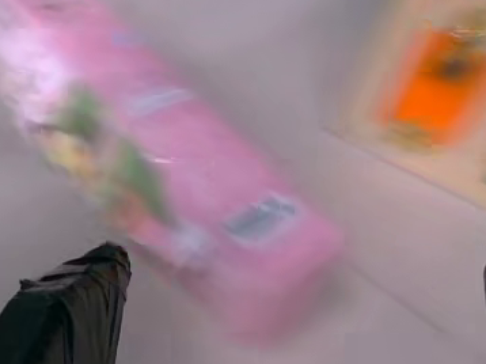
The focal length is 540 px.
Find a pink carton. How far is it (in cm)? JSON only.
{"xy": [174, 179], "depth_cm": 22.5}
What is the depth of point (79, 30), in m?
0.266
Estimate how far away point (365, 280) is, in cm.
28.0
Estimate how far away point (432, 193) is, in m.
0.337
